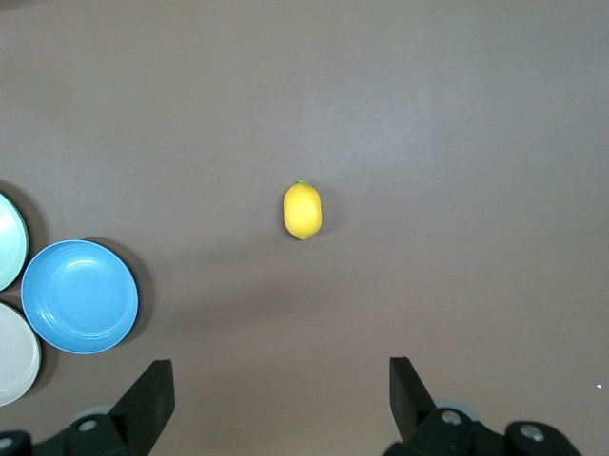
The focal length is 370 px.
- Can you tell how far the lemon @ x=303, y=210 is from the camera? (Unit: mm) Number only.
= 550
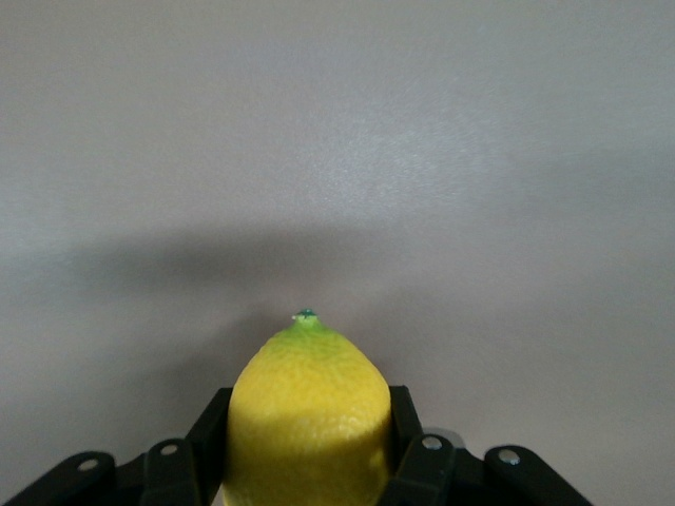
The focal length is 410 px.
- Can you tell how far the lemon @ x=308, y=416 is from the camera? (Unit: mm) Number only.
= 116
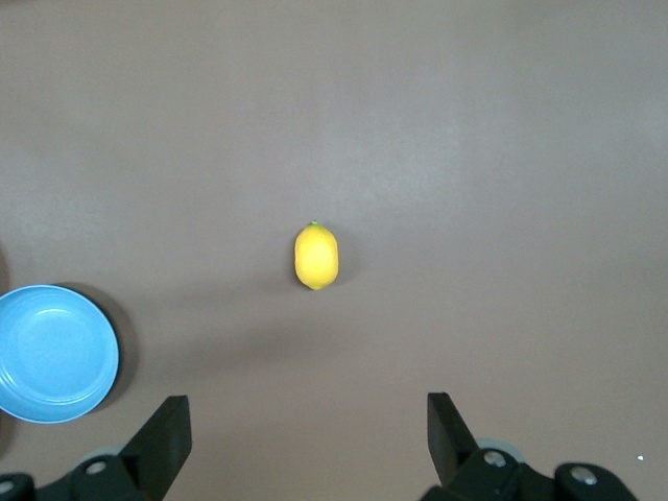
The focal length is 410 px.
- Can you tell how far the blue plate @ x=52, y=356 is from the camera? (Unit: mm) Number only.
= 567
